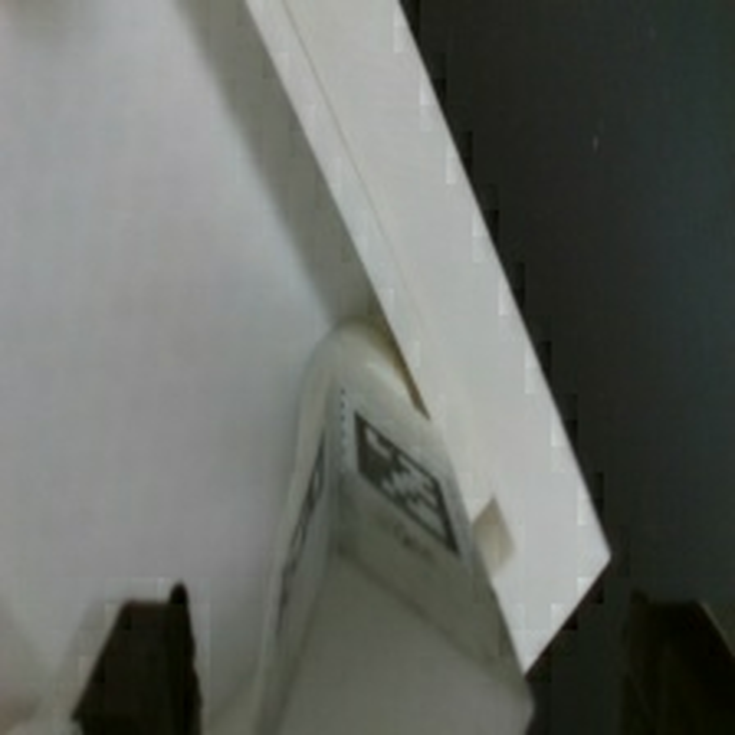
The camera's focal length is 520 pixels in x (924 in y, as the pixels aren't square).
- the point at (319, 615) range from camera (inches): 3
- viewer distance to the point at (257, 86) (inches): 6
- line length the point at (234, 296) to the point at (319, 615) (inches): 4
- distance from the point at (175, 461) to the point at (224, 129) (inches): 2
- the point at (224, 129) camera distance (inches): 6
